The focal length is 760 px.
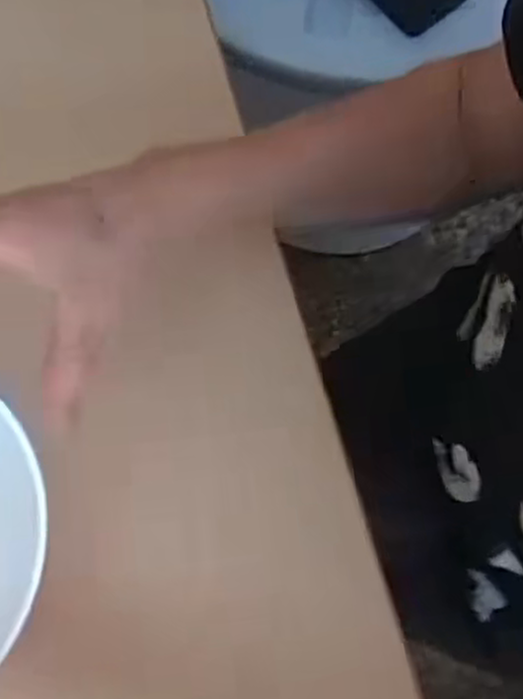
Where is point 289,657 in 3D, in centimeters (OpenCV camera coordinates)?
(1.7, 18.6, 46.1)

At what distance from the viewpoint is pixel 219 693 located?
0.447 metres

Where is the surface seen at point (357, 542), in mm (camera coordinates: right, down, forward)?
(61, 121, 478)

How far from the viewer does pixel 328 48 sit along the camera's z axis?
61.1 centimetres

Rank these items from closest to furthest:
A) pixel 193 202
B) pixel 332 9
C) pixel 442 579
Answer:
pixel 193 202
pixel 442 579
pixel 332 9

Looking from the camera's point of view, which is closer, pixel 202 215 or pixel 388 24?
pixel 202 215

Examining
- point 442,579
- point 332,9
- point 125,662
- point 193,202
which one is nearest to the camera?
point 193,202

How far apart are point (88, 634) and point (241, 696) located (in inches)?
3.83

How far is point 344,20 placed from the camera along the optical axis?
2.019 feet

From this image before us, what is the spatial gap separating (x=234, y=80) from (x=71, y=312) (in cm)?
35.3

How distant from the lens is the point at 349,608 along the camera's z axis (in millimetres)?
471

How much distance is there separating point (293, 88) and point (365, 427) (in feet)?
0.934

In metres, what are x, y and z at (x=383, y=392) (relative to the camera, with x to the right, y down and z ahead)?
(0.093, 0.033, 0.579)

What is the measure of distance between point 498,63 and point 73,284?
0.291m

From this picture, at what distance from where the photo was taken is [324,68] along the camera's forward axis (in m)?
0.613

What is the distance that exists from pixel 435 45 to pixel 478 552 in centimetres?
39.7

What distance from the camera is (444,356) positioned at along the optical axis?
1.877 feet

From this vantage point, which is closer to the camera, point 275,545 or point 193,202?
point 193,202

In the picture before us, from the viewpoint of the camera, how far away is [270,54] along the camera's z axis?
607mm

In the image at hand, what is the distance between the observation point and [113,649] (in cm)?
44.0

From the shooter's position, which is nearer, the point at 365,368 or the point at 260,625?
the point at 260,625

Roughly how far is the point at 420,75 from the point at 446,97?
22 mm

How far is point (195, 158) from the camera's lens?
394 mm
